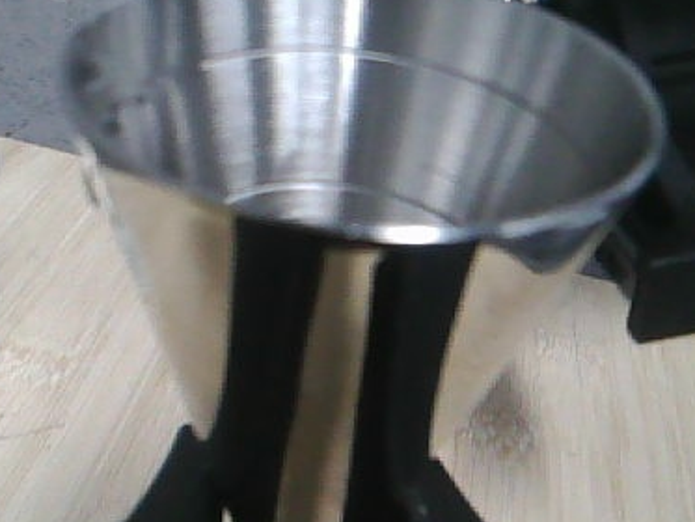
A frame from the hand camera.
Can you tell how far the point at (271, 92) is from the camera? Use inches. 4.4
Not the pixel distance, the real one: how far is the point at (692, 32) from the point at (183, 99)? Use inches. 6.0
Does the point at (692, 32) sit beyond the 4 inches mark from the camera? Yes or no? yes
distance from camera to the point at (667, 4)? Use inches. 8.6
Identify the one closer to the camera: the point at (123, 133) or the point at (513, 261). point at (513, 261)
How far does the point at (183, 99) lie from the point of view of this shot? Use inches. 4.1
How far into the scene is the point at (626, 176), counting from the camera? Use inches. 3.4
In three-dimensional space, how far apart are the point at (123, 133) and the point at (271, 92)? Use inches. 0.9
